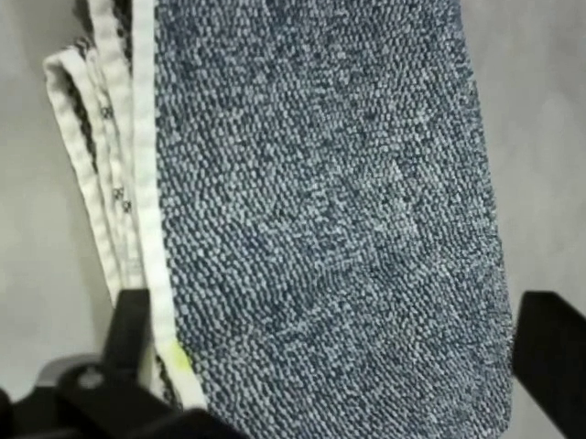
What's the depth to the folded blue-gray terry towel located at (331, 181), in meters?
0.261 meters from the camera.
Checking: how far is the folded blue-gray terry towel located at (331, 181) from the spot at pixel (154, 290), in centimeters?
roughly 8.8 centimeters
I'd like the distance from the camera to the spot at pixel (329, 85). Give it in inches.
The spot at pixel (329, 85) sits about 10.2 inches away.
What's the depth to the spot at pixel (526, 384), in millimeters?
Looks like 163 millimeters.
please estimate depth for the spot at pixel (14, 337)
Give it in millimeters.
Depth: 208 millimeters.
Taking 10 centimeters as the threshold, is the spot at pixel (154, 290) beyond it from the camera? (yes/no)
yes
